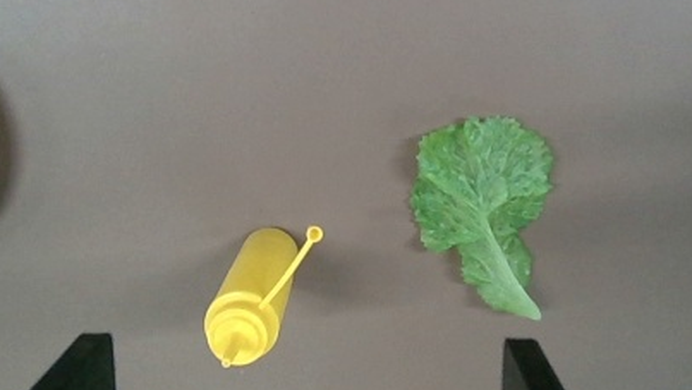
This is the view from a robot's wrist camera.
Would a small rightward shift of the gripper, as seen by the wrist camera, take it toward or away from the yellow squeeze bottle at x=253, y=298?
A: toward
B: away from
B
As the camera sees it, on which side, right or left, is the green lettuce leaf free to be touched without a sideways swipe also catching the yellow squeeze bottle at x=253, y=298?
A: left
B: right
B
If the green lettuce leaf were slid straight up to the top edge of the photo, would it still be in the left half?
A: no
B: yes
A
